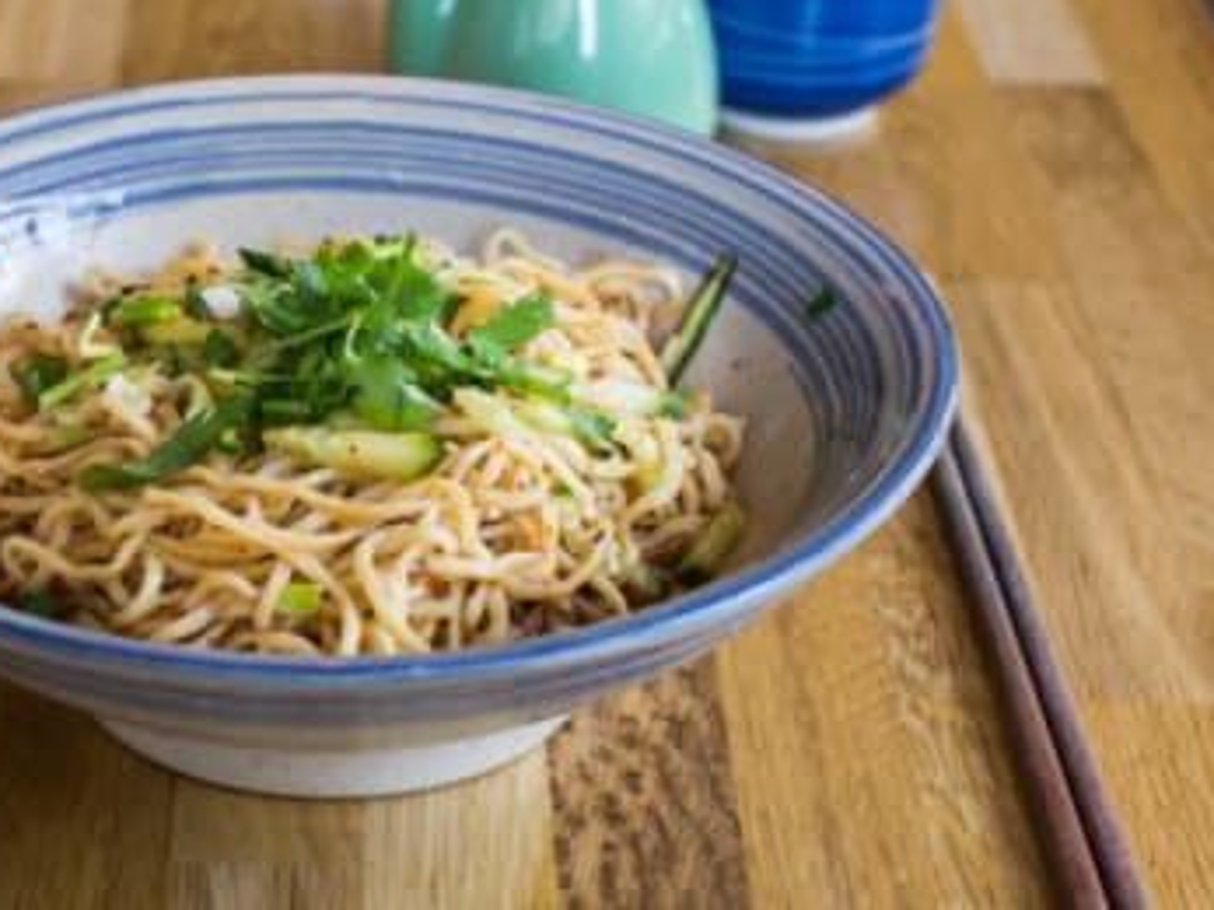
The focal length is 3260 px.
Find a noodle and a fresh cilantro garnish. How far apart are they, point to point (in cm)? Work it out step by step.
Noodle: at (323, 519), depth ~ 58.3 cm
Fresh cilantro garnish: at (323, 355), depth ~ 59.2 cm
Difference in the image plane ~ 2.9 cm
Depth difference = 59.2 - 58.3 = 0.9 cm
Straight-line distance = sqrt(difference in the image plane**2 + depth difference**2) = sqrt(2.9**2 + 0.9**2) = 3.0 cm
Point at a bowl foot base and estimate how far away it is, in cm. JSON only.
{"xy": [334, 764], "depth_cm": 56.8}
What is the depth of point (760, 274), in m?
0.626
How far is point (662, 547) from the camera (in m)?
0.607
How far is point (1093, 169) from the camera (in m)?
0.769
